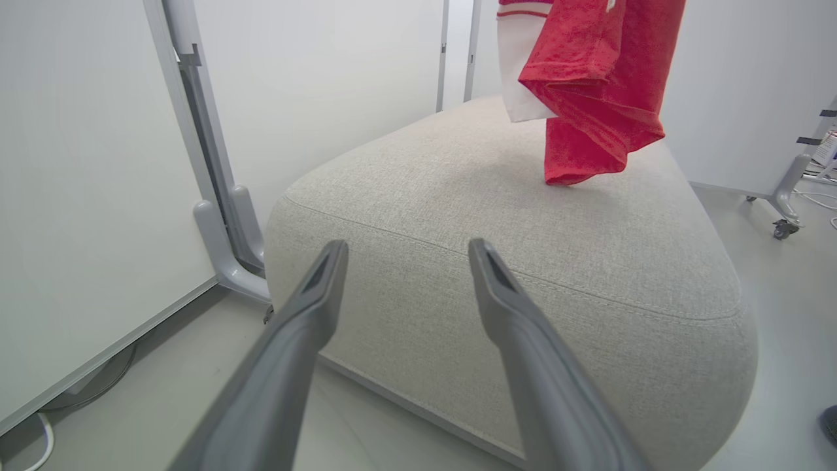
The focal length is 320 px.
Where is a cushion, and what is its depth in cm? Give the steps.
Location: (588, 215)
Opposite edges: (271, 213), (757, 351)
Span in the image = sqrt((757 - 271)**2 + (351 - 213)**2) = 505 px
Actual span ~ 51.0 cm
Distance from the camera = focal length * actual span / span in the image = 320 * 51.0 / 505 = 32.3 cm
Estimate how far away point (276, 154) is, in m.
0.72
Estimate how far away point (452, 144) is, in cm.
49.4
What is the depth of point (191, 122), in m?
0.54
